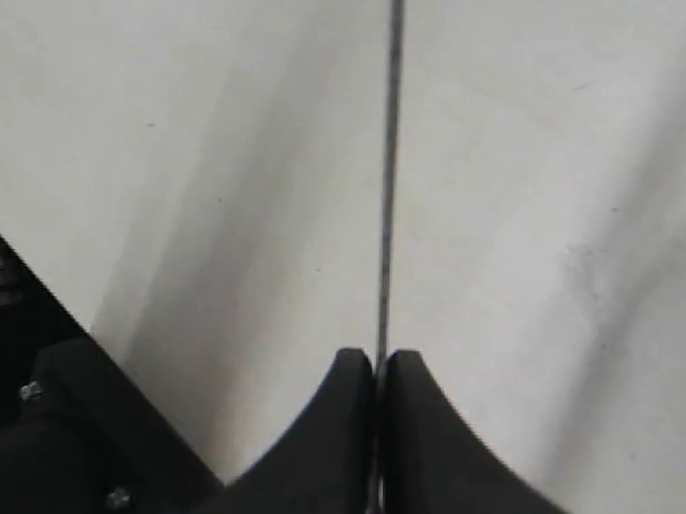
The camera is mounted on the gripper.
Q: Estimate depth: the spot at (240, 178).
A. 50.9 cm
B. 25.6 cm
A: B.
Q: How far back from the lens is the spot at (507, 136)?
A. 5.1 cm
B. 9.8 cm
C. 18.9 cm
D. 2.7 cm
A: C.
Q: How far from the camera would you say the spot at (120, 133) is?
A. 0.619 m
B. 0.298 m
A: B.
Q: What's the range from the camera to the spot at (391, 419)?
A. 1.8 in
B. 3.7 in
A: B.
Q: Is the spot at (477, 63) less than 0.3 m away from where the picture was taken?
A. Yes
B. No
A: A.
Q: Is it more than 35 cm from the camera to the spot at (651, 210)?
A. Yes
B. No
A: B.
